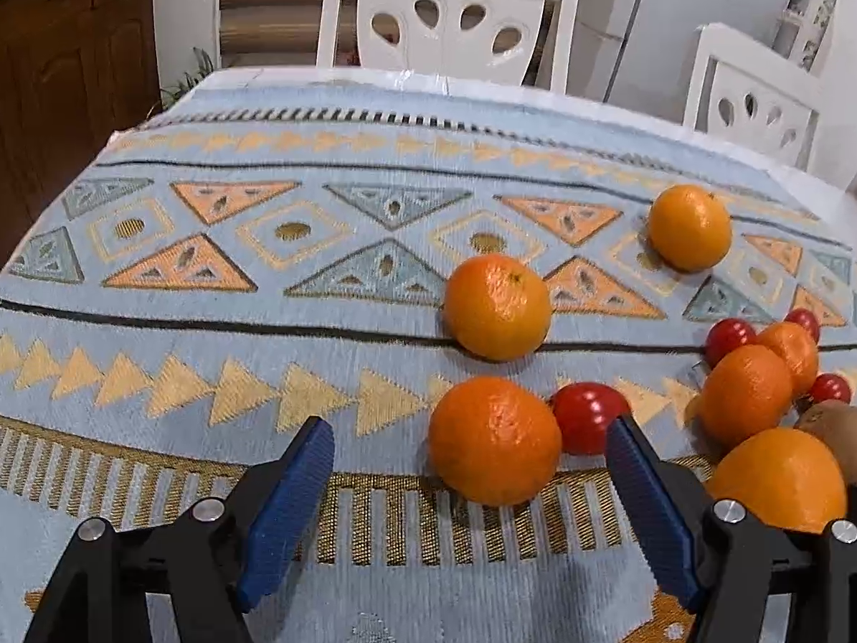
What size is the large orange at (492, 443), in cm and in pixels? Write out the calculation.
Physical size ~ 3.6 cm
Endpoints: (461, 493), (526, 390)
Size in pixels = sqrt((526 - 461)**2 + (493 - 390)**2) = 122 px
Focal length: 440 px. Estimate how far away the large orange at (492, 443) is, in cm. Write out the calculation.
Distance = focal length * physical size / size in pixels = 440 * 3.6 / 122 = 13.0 cm
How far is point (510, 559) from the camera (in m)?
0.126
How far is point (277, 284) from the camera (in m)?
0.186
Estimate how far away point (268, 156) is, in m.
0.254
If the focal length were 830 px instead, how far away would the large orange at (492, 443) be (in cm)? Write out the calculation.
Distance = focal length * physical size / size in pixels = 830 * 3.6 / 122 = 24.5 cm
